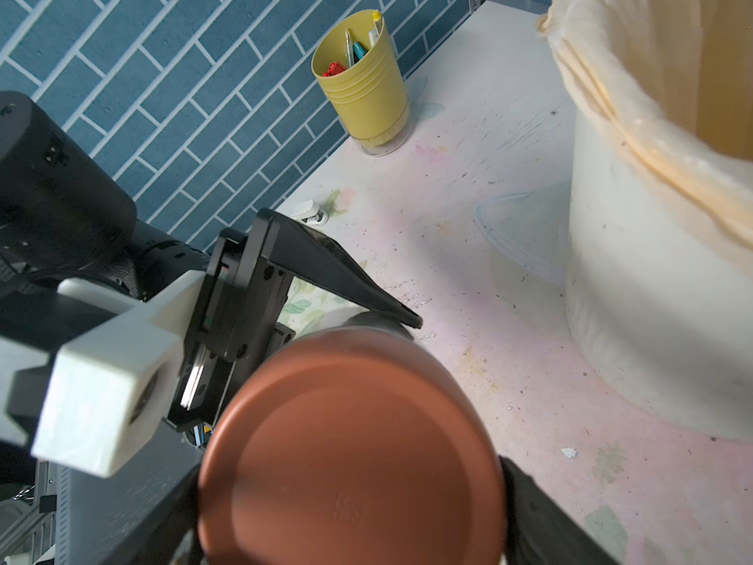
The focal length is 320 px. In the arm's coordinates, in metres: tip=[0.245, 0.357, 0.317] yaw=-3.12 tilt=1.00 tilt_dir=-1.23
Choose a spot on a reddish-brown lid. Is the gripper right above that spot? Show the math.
Reddish-brown lid: pixel (350, 467)
Going straight down, the gripper lands at: (346, 474)
Error right in the picture ≈ 0.010 m
Error up in the picture ≈ 0.002 m
Picture right, in the arm's axes = (cos(yaw), sin(yaw)) = (cos(-3.12), sin(-3.12)) = (-1.000, -0.022)
Picture up, in the arm's axes = (-sin(yaw), cos(yaw)) = (0.022, -1.000)
Move = error right * picture right + error up * picture up = 0.010 * (-1.000, -0.022) + 0.002 * (0.022, -1.000) = (-0.010, -0.002) m
New position = tip + move = (0.245, 0.357) + (-0.010, -0.002) = (0.235, 0.355) m
Length of the move = sqrt((-0.010)^2 + (-0.002)^2) = 0.010 m
Lined up (within 0.02 m)? 0.010 < 0.02, so yes
